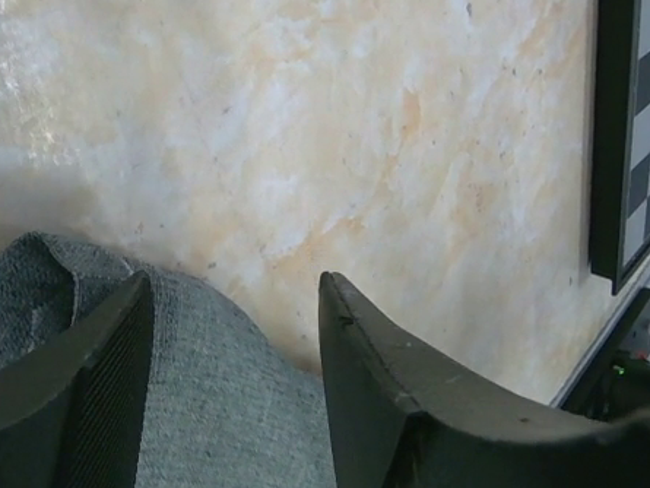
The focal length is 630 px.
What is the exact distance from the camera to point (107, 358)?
93 mm

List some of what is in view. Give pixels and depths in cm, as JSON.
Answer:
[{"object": "cloth", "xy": [221, 443], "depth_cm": 18.7}]

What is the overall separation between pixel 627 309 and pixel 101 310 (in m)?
0.534

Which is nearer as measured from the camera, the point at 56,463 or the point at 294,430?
the point at 56,463

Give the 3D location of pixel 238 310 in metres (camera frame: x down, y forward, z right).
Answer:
(0.020, 0.188, -0.026)

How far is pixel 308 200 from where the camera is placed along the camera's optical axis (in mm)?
229

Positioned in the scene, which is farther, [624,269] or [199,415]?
[624,269]

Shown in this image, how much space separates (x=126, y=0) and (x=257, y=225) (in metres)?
0.085

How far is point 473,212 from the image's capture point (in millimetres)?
325

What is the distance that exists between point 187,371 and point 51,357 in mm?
84

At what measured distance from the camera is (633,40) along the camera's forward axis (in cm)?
37.4

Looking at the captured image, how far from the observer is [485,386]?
0.088m

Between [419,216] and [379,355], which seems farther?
[419,216]

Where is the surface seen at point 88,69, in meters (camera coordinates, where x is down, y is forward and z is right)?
(-0.044, 0.152, -0.060)

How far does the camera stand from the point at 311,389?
21.8 cm

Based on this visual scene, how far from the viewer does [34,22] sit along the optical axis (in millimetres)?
138

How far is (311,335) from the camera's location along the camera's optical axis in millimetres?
249
